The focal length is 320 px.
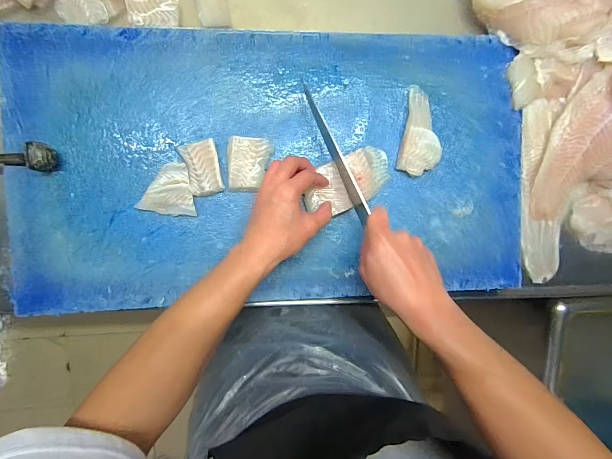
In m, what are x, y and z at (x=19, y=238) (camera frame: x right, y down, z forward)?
(-0.376, 0.012, 0.417)

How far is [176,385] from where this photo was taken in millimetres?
311

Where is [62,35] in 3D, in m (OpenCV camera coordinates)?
(-0.314, -0.249, 0.408)

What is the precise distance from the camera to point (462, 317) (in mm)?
348

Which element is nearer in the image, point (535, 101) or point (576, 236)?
point (535, 101)

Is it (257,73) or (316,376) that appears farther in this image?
(257,73)

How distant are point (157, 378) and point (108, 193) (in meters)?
0.265

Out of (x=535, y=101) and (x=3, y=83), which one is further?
(x=535, y=101)

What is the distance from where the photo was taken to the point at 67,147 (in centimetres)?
41.8

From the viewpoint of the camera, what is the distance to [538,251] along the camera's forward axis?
538mm

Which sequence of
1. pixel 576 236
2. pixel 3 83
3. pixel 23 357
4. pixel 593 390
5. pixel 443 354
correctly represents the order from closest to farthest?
pixel 443 354 → pixel 3 83 → pixel 576 236 → pixel 593 390 → pixel 23 357

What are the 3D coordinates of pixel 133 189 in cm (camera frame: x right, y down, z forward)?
(-23.7, -5.5, 43.8)

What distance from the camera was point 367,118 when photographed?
1.519 ft

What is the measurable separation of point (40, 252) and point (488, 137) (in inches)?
25.60

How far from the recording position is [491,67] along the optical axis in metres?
0.475

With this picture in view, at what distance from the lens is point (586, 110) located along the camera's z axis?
0.468 meters

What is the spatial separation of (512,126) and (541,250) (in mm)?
211

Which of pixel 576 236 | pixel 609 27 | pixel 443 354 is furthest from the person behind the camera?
pixel 576 236

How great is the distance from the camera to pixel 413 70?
464 mm

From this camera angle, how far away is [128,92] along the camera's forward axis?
0.425 m

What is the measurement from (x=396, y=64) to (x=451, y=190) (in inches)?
7.86

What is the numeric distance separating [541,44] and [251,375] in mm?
585

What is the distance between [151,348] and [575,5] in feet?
2.165
